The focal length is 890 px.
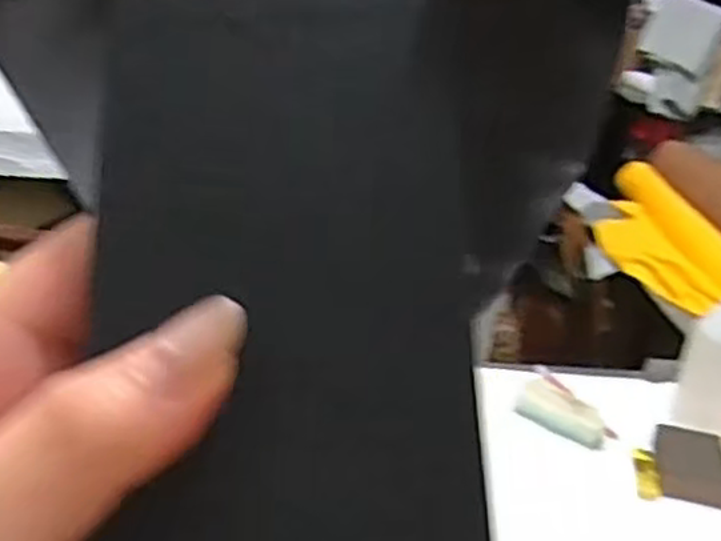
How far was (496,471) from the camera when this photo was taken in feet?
3.01

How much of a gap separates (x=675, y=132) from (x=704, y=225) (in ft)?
3.54

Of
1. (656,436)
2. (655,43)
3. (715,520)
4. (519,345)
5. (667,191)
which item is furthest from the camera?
(655,43)

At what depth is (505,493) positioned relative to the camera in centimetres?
90.3

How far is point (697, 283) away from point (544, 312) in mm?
915

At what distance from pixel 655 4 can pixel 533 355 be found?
3.261 feet

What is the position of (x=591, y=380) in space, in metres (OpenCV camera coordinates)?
(0.281, 0.134, 1.097)

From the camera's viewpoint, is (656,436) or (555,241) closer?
(656,436)

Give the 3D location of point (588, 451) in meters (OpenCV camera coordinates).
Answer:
(0.239, 0.189, 0.944)

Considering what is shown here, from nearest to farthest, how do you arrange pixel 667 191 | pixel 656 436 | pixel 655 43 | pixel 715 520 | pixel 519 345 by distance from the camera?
pixel 715 520
pixel 656 436
pixel 667 191
pixel 519 345
pixel 655 43

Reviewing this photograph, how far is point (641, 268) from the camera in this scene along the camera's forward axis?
1.46m

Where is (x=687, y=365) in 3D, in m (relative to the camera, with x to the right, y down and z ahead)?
(0.363, 0.106, 1.008)

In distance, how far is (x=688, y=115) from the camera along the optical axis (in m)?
2.44

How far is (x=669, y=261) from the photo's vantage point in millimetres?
1419

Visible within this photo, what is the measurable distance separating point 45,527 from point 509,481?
2.682 ft

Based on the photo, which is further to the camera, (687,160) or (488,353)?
(488,353)

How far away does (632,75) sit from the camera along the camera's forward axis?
7.752 feet

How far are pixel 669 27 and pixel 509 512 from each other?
6.000ft

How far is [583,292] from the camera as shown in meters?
2.29

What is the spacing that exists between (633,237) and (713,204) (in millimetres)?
189

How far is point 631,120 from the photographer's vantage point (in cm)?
248.7

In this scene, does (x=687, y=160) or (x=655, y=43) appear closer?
(x=687, y=160)

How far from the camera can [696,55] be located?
2.35 meters
